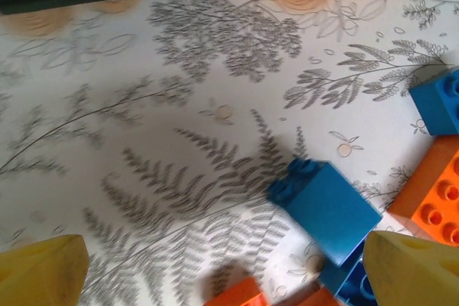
Should a planner that only sees the left half of the picture be able to grasp the blue brick at [327, 210]?
Answer: No.
If y coordinates were measured upward from the bottom edge of the photo, which of the red-orange brick at [240, 301] or the blue brick at [327, 210] would have the smaller y?
Answer: The red-orange brick.
Suppose the blue brick at [327, 210] was accidentally set down in the red-orange brick at [240, 301]'s spot. To return it, should it go right or left in this view?
Answer: Right.
